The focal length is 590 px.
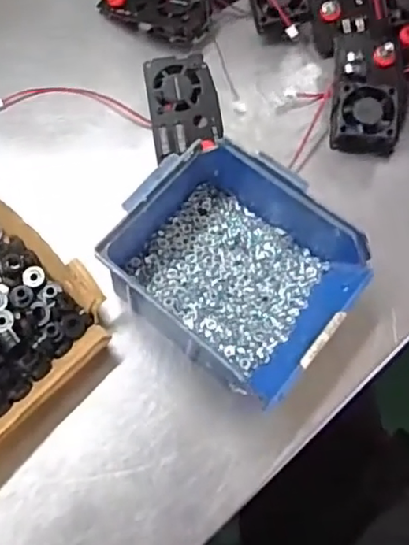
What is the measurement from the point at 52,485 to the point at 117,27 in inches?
14.42

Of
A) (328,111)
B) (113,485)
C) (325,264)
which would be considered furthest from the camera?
(328,111)

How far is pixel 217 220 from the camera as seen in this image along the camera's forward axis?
0.44m

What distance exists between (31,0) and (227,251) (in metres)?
0.29

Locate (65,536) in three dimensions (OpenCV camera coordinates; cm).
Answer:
(-8.4, 15.6, 36.5)

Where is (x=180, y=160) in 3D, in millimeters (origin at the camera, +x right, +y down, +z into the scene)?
(-16, -73, 378)

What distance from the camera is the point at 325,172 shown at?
1.530 ft

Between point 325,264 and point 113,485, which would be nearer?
point 113,485

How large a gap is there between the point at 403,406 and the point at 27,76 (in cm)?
98.9

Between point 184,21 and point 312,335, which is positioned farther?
point 184,21

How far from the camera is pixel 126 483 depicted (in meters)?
0.38

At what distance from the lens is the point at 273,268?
1.394 ft

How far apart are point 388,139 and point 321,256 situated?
10.9 centimetres

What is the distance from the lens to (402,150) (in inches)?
18.84

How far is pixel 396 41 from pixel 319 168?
12.3cm

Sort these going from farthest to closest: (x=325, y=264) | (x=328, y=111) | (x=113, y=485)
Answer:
(x=328, y=111) → (x=325, y=264) → (x=113, y=485)

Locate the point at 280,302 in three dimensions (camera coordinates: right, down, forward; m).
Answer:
(0.049, 0.019, 0.414)

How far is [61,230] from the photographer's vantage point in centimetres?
39.5

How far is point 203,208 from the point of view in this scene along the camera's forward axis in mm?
437

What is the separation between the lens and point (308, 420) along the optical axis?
402 mm

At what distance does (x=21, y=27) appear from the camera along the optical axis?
0.49 metres

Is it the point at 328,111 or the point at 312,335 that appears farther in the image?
the point at 328,111

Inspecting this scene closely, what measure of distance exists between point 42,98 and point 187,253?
181 mm
